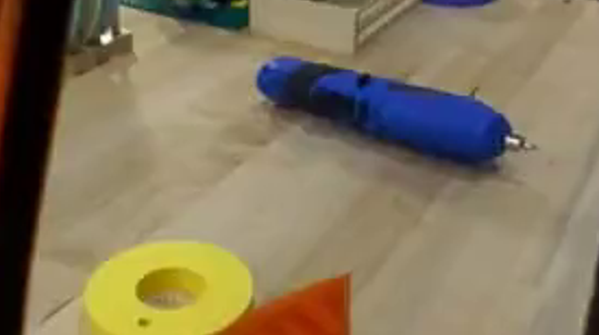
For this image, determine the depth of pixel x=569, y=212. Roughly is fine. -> approximately 531 mm
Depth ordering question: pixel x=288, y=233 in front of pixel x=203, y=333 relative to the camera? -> no
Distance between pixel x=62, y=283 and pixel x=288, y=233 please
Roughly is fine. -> approximately 138 mm
